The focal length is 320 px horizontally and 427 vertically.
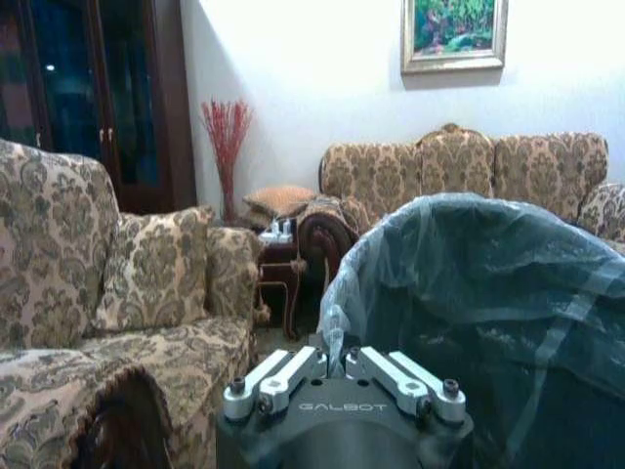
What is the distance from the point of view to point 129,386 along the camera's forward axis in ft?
2.093

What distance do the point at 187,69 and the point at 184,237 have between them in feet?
6.077

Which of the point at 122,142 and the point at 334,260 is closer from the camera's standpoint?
the point at 334,260

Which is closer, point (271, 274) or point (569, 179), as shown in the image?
point (271, 274)

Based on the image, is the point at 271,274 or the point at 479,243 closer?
the point at 479,243

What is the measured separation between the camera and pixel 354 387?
0.492ft

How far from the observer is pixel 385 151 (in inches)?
95.14

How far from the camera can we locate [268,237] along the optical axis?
2.050 m

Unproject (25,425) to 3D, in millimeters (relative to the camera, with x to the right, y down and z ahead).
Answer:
(-434, 211, 470)

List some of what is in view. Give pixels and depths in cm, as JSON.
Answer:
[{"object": "bin", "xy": [487, 312], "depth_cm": 25.1}]

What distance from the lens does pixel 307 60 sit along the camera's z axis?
2.625m

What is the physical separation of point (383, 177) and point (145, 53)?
1.896 meters

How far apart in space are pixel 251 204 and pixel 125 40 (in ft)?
4.235

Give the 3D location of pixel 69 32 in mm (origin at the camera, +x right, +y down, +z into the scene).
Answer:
(-1840, -1138, 2344)

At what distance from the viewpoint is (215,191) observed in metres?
2.855

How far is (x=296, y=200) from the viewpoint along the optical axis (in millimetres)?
2354

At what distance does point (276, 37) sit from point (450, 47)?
4.614 feet

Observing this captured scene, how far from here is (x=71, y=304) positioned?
1.156m
